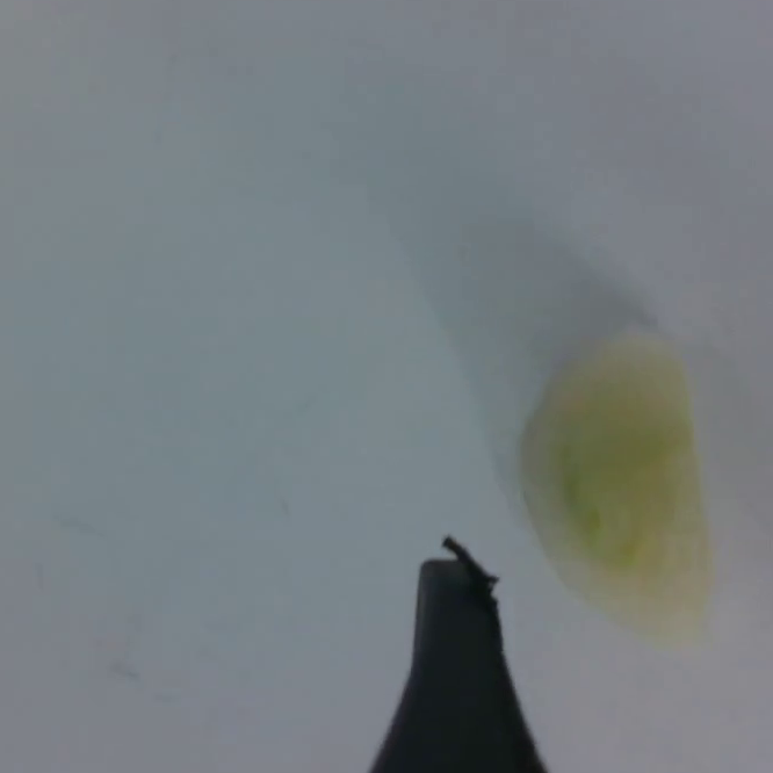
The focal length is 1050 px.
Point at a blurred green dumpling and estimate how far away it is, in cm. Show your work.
Pixel: (618, 484)
Edges: (593, 345), (631, 626)
Apparent span = √((631 - 593)² + (626 - 345)²) = 284 px
True span ≈ 5.8 cm
Depth = focal length · true span / apparent span = 1050 · 5.8 / 284 = 21.4 cm
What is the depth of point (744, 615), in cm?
21.5
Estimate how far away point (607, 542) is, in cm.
21.3
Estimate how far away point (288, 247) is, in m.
0.214
